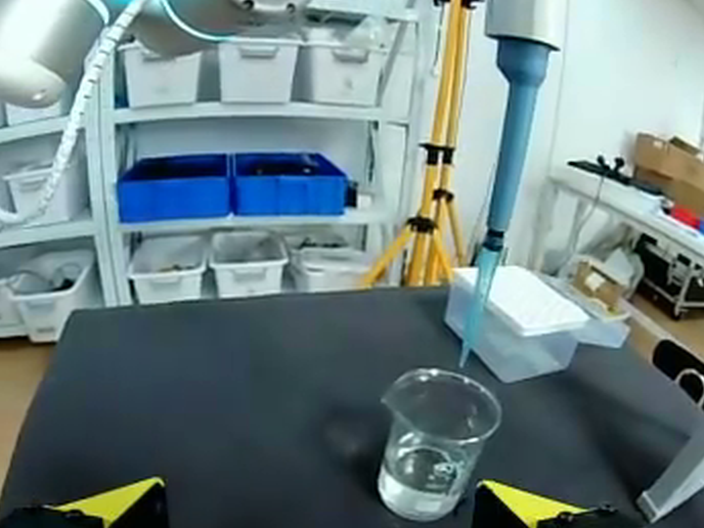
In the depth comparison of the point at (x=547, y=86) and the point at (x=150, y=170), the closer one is the point at (x=150, y=170).
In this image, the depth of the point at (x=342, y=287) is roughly 1.8 meters.
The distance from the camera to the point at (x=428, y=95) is 1.6 meters.
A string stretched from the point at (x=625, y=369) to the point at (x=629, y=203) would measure 1.8 meters.
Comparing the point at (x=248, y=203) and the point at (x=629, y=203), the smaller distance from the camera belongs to the point at (x=248, y=203).
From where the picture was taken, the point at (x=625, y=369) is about 0.4 meters away.
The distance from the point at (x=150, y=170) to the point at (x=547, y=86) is 2.3 meters.
